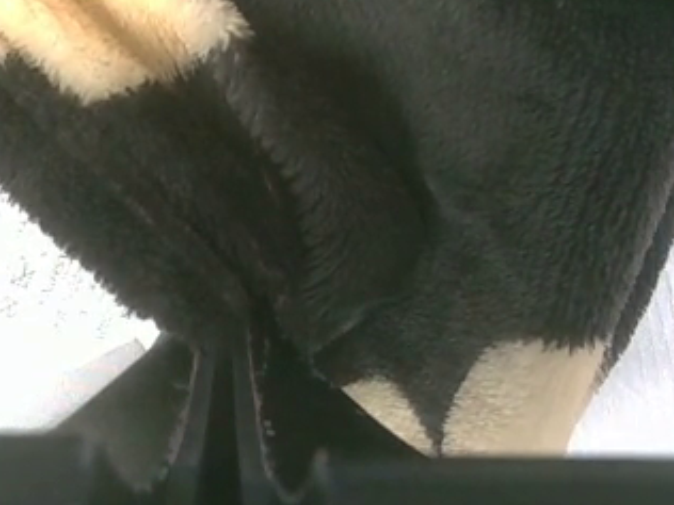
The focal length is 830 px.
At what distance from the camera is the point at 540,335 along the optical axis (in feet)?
0.486

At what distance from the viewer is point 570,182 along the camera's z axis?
0.143m

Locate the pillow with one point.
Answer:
(58, 158)

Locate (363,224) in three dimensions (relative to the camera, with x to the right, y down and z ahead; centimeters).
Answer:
(0.4, -0.5, 14.3)

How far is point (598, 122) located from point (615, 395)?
4.47 inches

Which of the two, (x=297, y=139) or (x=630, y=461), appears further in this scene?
(x=297, y=139)

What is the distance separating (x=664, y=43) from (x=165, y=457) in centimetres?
11.0

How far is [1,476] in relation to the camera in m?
0.033

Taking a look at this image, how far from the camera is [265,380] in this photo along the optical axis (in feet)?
0.317

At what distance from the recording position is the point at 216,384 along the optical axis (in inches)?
3.76

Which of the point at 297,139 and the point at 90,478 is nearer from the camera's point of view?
the point at 90,478

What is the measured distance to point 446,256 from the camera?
15.0cm

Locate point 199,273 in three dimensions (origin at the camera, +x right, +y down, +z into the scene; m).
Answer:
(-0.022, 0.003, 0.129)

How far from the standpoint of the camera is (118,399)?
9.0cm

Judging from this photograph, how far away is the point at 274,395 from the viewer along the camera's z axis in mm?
92

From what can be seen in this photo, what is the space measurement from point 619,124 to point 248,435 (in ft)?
0.294

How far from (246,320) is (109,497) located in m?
0.082

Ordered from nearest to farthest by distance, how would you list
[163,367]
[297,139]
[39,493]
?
[39,493], [163,367], [297,139]
